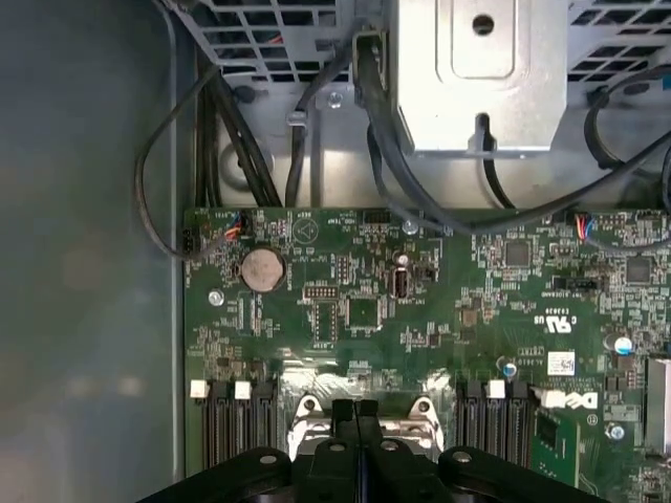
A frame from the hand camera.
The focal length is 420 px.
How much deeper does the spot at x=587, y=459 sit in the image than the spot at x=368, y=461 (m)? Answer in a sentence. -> The depth of the spot at x=587, y=459 exceeds that of the spot at x=368, y=461 by 0.088 m.
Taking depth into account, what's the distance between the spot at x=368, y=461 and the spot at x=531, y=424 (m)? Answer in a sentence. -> In the real scene, the spot at x=368, y=461 and the spot at x=531, y=424 are separated by 0.119 m, point to point.
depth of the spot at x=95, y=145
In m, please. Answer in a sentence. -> From where the picture was taken, the spot at x=95, y=145 is about 0.136 m away.
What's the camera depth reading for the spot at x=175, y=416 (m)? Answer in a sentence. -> Looking through the camera, the spot at x=175, y=416 is about 0.200 m away.
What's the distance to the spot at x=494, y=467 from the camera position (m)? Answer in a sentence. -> The spot at x=494, y=467 is at a depth of 0.101 m.
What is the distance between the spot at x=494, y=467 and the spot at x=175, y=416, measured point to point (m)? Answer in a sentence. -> The distance separating the spot at x=494, y=467 and the spot at x=175, y=416 is roughly 0.155 m.
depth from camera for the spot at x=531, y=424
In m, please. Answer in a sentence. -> Along the camera's viewing axis, the spot at x=531, y=424 is 0.195 m out.
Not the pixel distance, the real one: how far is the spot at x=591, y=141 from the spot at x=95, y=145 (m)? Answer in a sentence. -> The vector from the spot at x=591, y=141 to the spot at x=95, y=145 has a length of 0.201 m.
